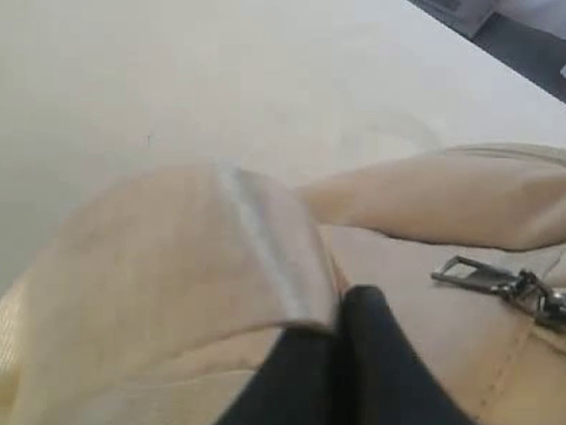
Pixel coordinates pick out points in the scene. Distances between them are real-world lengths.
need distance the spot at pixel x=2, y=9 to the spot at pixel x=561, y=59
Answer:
1956 millimetres
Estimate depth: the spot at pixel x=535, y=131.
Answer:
557 millimetres
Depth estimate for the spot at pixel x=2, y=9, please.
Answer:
426 millimetres
